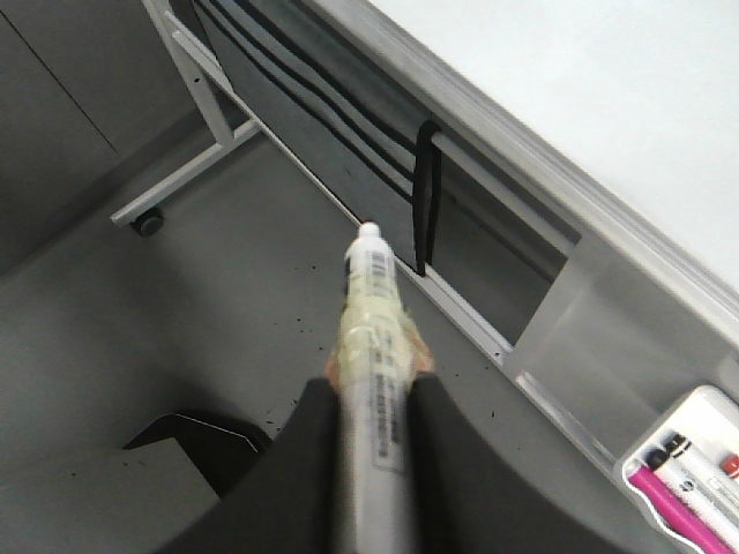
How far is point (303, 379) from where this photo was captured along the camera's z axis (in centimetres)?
107.3

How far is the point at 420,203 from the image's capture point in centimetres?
50.6

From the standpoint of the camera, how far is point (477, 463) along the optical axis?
3.17 inches

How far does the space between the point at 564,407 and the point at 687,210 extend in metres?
0.392

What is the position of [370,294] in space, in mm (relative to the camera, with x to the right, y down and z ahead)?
(-1, 7, 135)

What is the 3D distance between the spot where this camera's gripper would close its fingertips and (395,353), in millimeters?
14

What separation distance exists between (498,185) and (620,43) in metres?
0.163

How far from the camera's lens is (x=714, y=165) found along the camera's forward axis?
0.755 ft

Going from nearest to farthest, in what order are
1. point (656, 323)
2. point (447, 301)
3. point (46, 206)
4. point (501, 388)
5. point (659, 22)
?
point (659, 22), point (656, 323), point (447, 301), point (501, 388), point (46, 206)

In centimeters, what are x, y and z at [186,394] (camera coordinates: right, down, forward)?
(-35.7, 24.5, 107.8)

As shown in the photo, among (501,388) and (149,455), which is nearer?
(149,455)

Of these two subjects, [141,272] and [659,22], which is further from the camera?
[141,272]

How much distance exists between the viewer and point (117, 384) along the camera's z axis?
1095 mm

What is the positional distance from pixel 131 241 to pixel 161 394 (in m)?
0.343

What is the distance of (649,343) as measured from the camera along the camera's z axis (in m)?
0.378

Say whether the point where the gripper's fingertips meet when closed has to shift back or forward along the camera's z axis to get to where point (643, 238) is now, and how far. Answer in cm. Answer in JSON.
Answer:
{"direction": "forward", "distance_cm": 13.9}

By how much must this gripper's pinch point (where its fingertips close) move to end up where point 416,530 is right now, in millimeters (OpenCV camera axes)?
(6, 9, -31)

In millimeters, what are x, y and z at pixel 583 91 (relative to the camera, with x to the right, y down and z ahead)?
(94, -78, 256)

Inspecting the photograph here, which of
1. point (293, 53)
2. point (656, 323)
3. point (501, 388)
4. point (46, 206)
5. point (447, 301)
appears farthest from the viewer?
point (46, 206)

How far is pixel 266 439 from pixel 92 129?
0.654 metres

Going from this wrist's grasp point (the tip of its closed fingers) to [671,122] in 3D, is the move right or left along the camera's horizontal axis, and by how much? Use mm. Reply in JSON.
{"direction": "right", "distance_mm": 122}

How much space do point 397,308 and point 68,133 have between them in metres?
1.087

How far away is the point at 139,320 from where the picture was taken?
114.5 centimetres

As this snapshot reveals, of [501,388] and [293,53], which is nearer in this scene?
[293,53]

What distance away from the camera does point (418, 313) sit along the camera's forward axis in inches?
42.89

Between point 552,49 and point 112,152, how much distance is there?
3.496 feet

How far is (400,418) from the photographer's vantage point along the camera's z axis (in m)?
0.103
